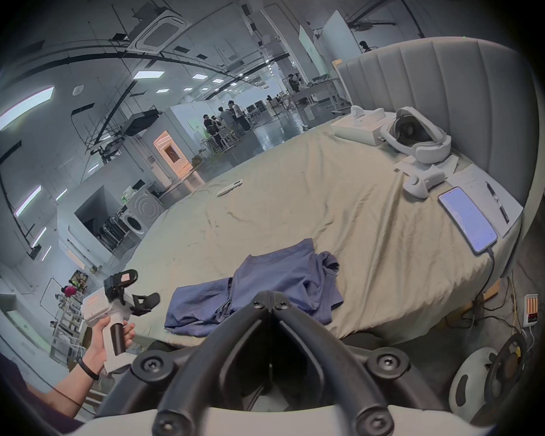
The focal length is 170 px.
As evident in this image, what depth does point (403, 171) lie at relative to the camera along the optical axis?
0.37 m

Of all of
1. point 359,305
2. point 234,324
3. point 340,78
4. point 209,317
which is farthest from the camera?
point 340,78

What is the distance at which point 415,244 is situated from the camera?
9.43 inches

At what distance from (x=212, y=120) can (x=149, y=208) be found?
478.5 cm

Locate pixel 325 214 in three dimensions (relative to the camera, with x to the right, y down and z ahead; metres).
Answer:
(0.132, -0.010, 0.412)

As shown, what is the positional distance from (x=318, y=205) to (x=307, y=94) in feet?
10.29

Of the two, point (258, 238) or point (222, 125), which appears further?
point (222, 125)

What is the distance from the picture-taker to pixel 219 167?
13.463 ft

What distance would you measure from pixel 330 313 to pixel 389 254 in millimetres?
147

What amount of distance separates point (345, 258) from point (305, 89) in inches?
130.41

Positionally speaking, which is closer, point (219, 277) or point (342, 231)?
point (342, 231)

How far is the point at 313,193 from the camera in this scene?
0.50 meters

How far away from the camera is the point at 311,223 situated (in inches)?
16.29

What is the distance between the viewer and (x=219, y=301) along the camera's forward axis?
0.35 metres

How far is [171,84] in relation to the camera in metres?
4.79

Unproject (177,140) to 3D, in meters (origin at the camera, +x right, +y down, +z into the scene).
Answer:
(-3.982, -3.309, 6.010)

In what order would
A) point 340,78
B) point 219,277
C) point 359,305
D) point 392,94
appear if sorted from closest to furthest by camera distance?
point 359,305 → point 219,277 → point 392,94 → point 340,78

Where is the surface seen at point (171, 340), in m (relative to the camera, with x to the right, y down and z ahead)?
(-0.266, 0.322, 0.321)

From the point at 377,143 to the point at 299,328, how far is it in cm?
67.3

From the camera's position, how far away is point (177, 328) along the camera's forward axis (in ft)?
1.08

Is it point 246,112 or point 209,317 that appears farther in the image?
point 246,112

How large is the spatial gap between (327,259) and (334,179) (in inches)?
11.46

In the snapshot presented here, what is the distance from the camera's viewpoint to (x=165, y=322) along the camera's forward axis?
13.61 inches
